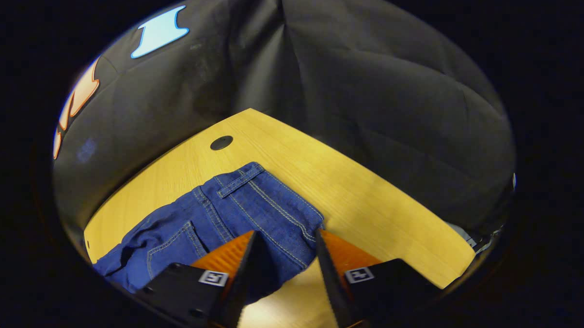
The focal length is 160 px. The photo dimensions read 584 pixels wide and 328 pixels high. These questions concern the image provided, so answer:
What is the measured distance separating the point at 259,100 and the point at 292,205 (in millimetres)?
478

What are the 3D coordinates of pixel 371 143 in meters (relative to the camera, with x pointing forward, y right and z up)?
(0.553, 0.315, 0.092)

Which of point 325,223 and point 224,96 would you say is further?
point 224,96

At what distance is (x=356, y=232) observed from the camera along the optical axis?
0.15 m

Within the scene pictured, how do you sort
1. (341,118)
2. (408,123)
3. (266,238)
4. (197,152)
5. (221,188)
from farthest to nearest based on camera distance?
(341,118)
(408,123)
(197,152)
(221,188)
(266,238)

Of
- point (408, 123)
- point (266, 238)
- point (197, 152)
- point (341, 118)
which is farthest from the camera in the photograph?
point (341, 118)

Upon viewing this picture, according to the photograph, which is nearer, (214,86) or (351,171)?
(351,171)

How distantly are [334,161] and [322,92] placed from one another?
43.5 cm

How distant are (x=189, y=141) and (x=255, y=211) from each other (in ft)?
1.10

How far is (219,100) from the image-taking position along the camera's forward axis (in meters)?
0.40

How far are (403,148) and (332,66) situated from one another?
1.373 ft

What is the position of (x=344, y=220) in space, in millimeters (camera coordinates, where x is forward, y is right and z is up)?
(165, 63, -76)

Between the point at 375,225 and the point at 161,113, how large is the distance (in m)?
0.51

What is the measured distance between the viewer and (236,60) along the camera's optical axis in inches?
13.97

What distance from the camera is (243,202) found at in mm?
188

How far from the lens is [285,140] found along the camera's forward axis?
0.31m

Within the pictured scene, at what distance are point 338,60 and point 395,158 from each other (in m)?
0.46

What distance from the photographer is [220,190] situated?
205 mm

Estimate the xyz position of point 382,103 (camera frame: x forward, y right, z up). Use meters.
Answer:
(0.433, 0.313, 0.240)

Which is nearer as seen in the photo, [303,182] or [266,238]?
[266,238]

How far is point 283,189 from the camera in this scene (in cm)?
19.9

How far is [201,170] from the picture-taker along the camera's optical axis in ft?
0.86

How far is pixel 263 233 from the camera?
0.15 m
